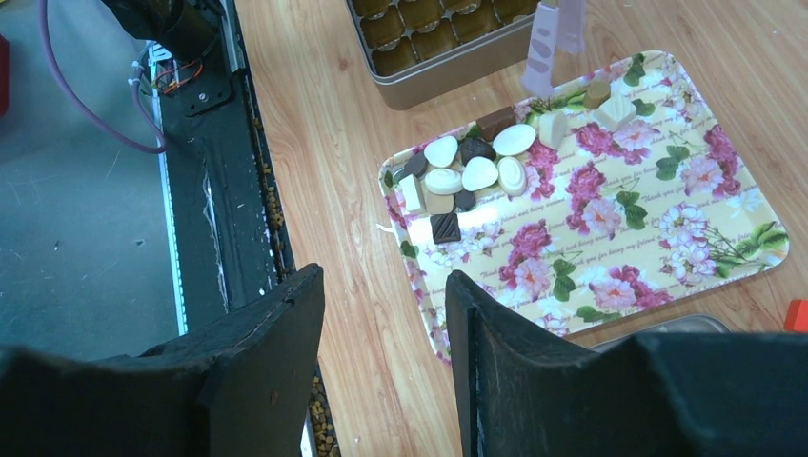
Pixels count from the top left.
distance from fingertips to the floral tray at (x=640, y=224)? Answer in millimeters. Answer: 297 mm, roughly.
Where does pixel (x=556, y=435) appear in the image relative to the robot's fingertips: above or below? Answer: In the image, pixel (x=556, y=435) is below the robot's fingertips.
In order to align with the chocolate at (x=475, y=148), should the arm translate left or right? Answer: From what I can see, right.
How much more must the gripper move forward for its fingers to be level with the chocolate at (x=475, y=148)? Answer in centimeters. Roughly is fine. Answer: Still 23 cm.
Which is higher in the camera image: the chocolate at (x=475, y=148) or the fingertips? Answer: The chocolate at (x=475, y=148) is higher in the camera image.
